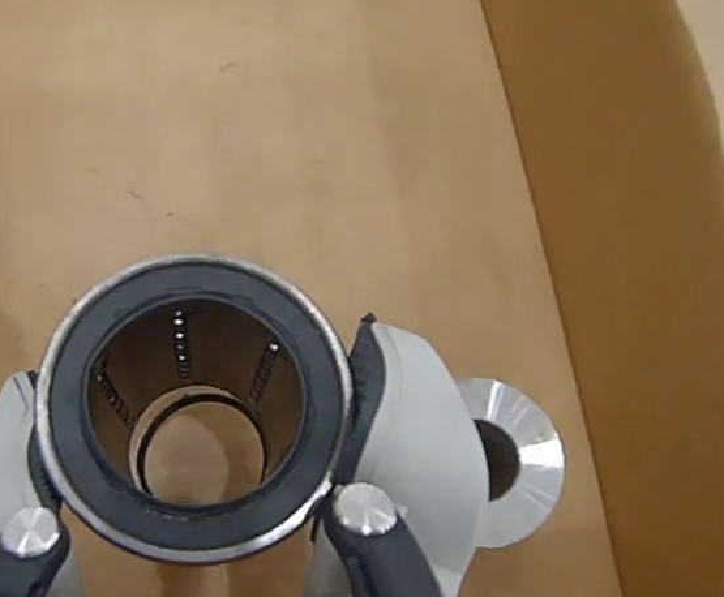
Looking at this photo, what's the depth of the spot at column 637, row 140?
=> Approximately 0.186 m.
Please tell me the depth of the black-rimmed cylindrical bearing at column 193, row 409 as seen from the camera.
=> Approximately 0.182 m.
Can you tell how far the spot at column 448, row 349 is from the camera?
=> Approximately 0.206 m.
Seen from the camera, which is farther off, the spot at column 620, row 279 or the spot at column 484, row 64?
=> The spot at column 484, row 64.
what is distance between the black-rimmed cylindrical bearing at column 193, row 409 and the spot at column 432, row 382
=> Approximately 0.098 m.
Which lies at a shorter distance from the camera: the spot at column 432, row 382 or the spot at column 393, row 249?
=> The spot at column 432, row 382.
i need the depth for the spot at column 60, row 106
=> Approximately 0.201 m.
